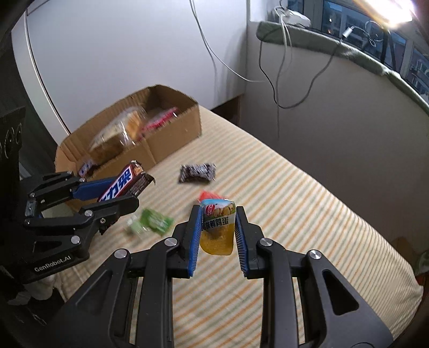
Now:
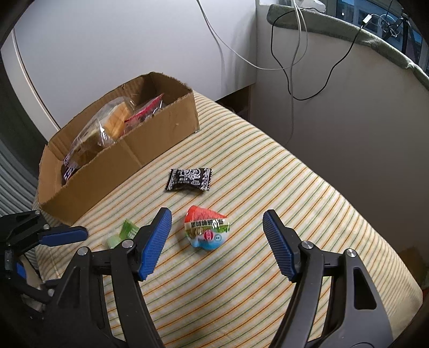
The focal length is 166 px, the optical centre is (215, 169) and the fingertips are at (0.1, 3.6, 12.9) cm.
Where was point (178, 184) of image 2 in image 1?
[190, 176]
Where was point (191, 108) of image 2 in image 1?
[197, 116]
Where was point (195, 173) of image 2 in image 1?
[202, 168]
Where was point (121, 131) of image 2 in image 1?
[137, 134]
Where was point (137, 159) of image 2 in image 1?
[153, 157]
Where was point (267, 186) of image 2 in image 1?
[259, 176]
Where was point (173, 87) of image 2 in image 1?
[179, 99]
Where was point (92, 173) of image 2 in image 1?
[117, 167]
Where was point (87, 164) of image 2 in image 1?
[113, 160]
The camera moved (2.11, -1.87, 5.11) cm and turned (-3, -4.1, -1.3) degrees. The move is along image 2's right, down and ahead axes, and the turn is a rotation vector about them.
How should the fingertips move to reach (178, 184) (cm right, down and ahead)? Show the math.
In image 1: (190, 176)
Lens distortion: small
Corrected for the turn = (190, 176) rotated by (3, 4.1, 1.3) degrees = (202, 167)
Shift in x = 202 − 178 = 24 px
Pixels from centre = 202 − 215 = -13 px
Depth = (focal length × move right − pixels from centre × move ahead) ÷ shift = (166 × 2.11 − (-13) × 5.11) ÷ 24 = (350.26 − (-66.43)) ÷ 24 = 416.69 ÷ 24 = 17.4 cm
Right of the camera ≈ -4.0 cm
Down from the camera ≈ 1.5 cm
Offset = (right, down, depth) − fingertips = (-4.0, 1.5, 17.4) − (0.1, 3.6, 12.9) = (-4.1, -2.1, 4.5) cm
Would the fingertips close on that exact spot? no
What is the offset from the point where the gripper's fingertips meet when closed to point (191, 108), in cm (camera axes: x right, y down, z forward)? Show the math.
In image 1: (197, 116)
Lens distortion: small
Corrected for the turn = (197, 116) rotated by (3, 4.1, 1.3) degrees = (210, 106)
Shift in x = 210 − 191 = 19 px
Pixels from centre = 210 − 215 = -5 px
Depth = (focal length × move right − pixels from centre × move ahead) ÷ shift = (166 × 2.11 − (-5) × 5.11) ÷ 19 = (350.26 − (-25.55)) ÷ 19 = 375.81 ÷ 19 = 19.8 cm
Right of the camera ≈ -3.0 cm
Down from the camera ≈ -7.8 cm
Offset = (right, down, depth) − fingertips = (-3.0, -7.8, 19.8) − (0.1, 3.6, 12.9) = (-3.1, -11.4, 6.9) cm
Would the fingertips close on that exact spot? no
